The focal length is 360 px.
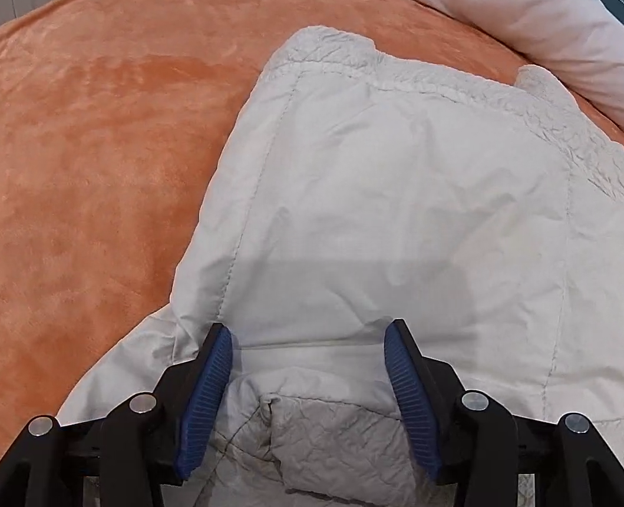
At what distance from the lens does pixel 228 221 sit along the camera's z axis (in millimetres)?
117

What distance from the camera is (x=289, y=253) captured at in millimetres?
117

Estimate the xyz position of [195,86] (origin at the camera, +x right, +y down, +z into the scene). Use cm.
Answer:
(-7.3, -10.4, 20.2)

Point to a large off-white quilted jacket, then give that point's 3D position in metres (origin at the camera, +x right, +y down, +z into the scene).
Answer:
[413,212], at (0.036, -0.014, 0.127)

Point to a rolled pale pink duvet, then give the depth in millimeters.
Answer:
[513, 0], 435 millimeters

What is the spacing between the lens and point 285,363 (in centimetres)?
11.1

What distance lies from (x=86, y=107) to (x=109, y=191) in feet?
0.243

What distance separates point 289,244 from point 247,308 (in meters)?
0.024

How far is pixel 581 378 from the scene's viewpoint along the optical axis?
0.114 metres

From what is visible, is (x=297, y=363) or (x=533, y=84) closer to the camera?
(x=297, y=363)

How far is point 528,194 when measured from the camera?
0.447ft

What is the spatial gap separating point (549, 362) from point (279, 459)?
0.343 ft

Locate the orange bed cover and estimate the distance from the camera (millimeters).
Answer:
(12, 201), 125 millimeters

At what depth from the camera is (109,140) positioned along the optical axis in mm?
160

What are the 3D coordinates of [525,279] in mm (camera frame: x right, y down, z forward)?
(83, 11, 124)

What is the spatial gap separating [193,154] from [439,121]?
4.57 inches

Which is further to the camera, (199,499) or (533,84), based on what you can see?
(533,84)

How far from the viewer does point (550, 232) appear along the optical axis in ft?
0.435

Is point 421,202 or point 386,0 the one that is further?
point 386,0

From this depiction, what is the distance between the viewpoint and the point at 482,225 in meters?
0.130
